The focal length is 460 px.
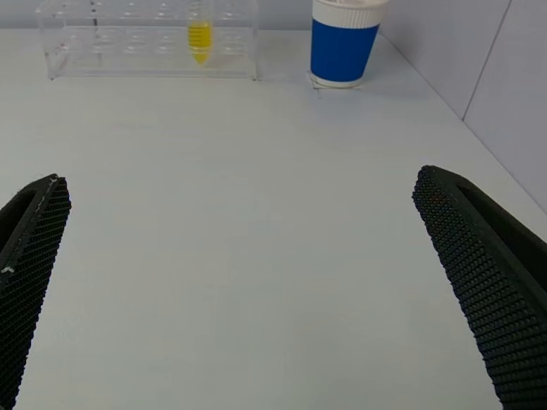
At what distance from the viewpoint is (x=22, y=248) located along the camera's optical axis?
3.47 inches

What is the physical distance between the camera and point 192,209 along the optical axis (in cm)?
33.3

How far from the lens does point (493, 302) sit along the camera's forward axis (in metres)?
0.10

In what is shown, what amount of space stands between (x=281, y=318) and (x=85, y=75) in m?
0.38

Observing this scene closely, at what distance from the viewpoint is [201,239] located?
12.20 inches

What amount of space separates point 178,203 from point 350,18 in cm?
26.6

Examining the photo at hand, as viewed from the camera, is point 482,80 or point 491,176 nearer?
point 491,176

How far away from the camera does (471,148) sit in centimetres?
44.0

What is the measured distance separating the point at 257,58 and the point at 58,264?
1.274 feet

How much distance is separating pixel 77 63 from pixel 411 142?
0.37 meters

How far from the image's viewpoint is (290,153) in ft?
1.34

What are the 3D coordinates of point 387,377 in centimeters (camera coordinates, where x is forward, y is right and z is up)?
(24.5, 5.7, -8.8)

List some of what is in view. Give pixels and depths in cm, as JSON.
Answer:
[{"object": "yellow tube", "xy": [199, 32], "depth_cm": 49.2}, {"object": "blue cup", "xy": [343, 40], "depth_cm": 48.2}]

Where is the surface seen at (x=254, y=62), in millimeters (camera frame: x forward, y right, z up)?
(520, -23, 161)

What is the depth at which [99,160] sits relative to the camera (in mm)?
370

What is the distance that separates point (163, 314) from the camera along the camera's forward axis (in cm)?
25.8

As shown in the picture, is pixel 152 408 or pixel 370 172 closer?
pixel 152 408

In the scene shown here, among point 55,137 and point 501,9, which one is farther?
point 501,9
